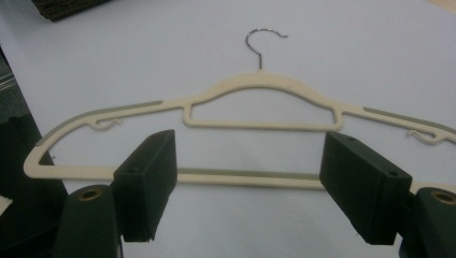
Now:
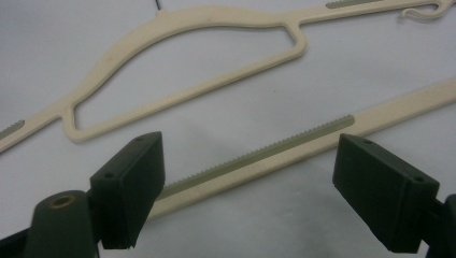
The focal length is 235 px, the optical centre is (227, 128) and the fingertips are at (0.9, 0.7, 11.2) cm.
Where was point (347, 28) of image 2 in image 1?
[372, 127]
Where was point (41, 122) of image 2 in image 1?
[171, 105]
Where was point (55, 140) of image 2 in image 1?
[175, 119]
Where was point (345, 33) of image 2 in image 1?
[369, 129]
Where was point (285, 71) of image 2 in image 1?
[323, 136]
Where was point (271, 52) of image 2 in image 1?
[319, 121]
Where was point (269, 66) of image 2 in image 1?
[314, 129]
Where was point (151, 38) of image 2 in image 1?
[250, 84]
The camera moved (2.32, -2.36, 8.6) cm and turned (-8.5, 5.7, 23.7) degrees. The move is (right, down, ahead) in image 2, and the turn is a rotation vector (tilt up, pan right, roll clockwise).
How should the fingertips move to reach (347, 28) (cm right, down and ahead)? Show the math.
In image 1: (372, 127)
Lens distortion: small
Without the rotation = (372, 127) rotated by (8.5, -5.7, -23.7) degrees = (327, 41)
Disparity in x = 327 - 347 = -20 px
Pixels from centre = 327 - 227 = 100 px
Depth = (focal length × move right - pixels from centre × move ahead) / disparity = (235 × 2.32 - 100 × 8.6) / (-20) = (545.2 - 860) / (-20) = -314.8 / (-20) = 15.7 cm
Right of the camera ≈ 8.1 cm
Down from the camera ≈ -6.8 cm
Offset = (right, down, depth) - fingertips = (8.1, -6.8, 15.7) - (0.9, 0.7, 11.2) = (7.2, -7.5, 4.5) cm
Between the fingers? no
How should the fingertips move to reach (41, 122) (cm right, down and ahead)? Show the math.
In image 1: (171, 105)
Lens distortion: small
Without the rotation = (171, 105) rotated by (8.5, -5.7, -23.7) degrees = (133, 100)
Disparity in x = 133 - 41 = 92 px
Pixels from centre = 133 - 227 = -94 px
Depth = (focal length × move right - pixels from centre × move ahead) / disparity = (235 × 2.32 - (-94) × 8.6) / 92 = (545.2 - (-808.4)) / 92 = 1353.6 / 92 = 14.7 cm
Right of the camera ≈ -11.8 cm
Down from the camera ≈ -0.4 cm
Offset = (right, down, depth) - fingertips = (-11.8, -0.4, 14.7) - (0.9, 0.7, 11.2) = (-12.7, -1.1, 3.5) cm
Between the fingers? no
